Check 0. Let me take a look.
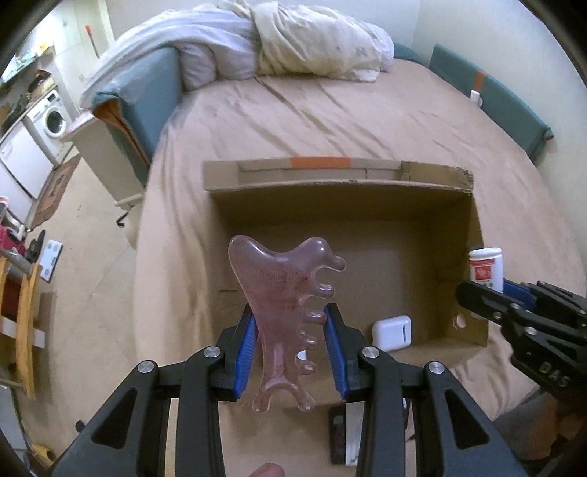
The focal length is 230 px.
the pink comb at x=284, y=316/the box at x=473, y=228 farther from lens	box
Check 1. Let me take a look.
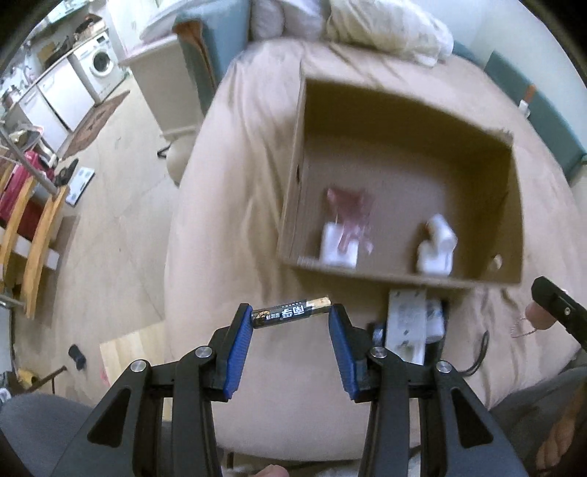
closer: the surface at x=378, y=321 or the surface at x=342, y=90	surface at x=342, y=90
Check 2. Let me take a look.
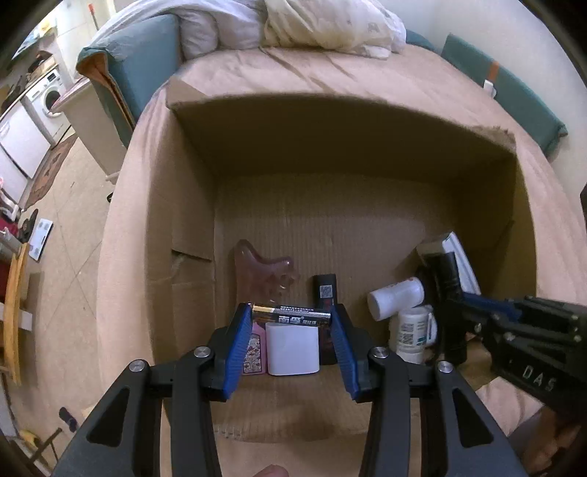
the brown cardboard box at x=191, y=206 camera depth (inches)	6
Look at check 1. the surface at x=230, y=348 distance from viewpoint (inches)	3
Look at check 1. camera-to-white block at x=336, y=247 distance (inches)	10
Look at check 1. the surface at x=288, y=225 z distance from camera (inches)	7
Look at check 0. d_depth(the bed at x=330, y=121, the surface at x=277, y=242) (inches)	9
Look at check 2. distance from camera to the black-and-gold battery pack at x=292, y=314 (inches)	5
